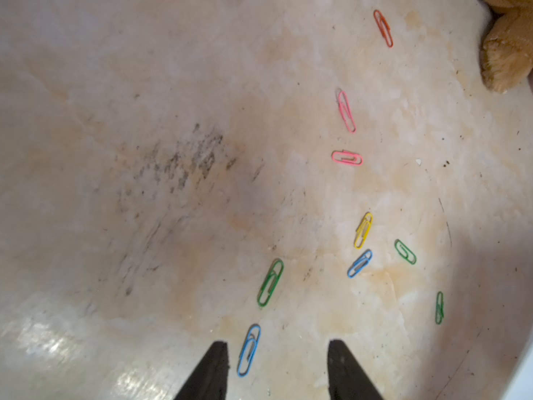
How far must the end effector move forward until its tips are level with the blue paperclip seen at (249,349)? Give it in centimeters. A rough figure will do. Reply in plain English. Moving straight along its axis, the tool tip reaches the level of the blue paperclip seen at (249,349) after 4 cm.
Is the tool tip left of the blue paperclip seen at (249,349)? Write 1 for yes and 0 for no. 0
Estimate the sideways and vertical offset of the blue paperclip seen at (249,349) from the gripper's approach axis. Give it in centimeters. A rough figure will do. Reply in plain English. To center the blue paperclip seen at (249,349) on the tool axis, the gripper moves 2 cm to the left and 5 cm down.
